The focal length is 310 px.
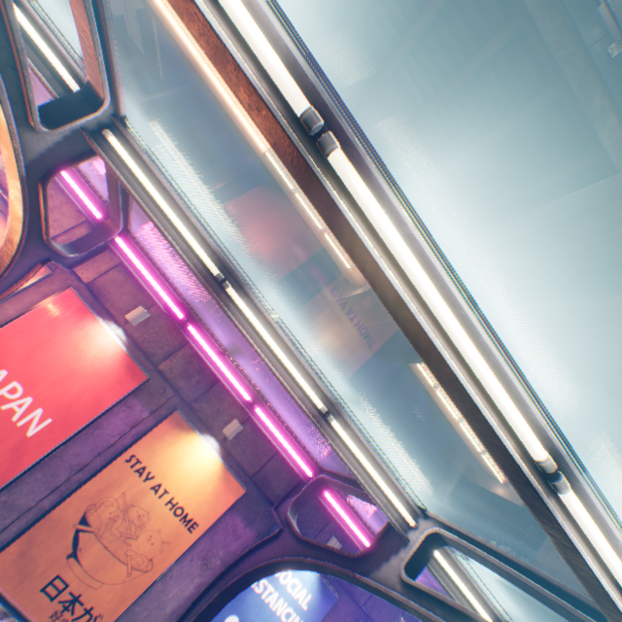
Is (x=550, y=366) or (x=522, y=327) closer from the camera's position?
(x=522, y=327)

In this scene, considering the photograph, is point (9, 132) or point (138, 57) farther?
point (138, 57)

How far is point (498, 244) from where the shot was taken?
27.3 feet

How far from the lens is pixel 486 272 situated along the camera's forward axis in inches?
347

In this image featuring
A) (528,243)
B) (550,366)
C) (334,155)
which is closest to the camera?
(334,155)

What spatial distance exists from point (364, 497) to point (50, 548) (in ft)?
21.0

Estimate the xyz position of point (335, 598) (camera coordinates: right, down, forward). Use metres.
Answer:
(0.64, 7.47, 8.09)

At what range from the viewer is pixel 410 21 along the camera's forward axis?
869cm

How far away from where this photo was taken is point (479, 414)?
1722 mm

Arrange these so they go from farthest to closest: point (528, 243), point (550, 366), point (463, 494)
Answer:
point (463, 494), point (550, 366), point (528, 243)

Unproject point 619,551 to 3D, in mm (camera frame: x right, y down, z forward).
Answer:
(2004, 1562, 2020)

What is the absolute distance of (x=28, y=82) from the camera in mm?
2791

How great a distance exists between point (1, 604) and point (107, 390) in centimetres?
422

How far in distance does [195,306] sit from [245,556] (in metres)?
5.63

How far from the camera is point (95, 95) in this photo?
3.50 metres

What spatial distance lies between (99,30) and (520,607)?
16577mm

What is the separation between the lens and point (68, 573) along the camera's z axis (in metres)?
6.32

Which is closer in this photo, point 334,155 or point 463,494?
point 334,155

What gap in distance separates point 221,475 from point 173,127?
106 feet

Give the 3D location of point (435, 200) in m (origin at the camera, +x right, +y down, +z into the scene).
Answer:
(3.94, -3.48, 9.82)

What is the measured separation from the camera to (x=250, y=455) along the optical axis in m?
7.84

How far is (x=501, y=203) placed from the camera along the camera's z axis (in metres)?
9.47

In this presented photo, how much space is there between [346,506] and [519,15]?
11.9 metres
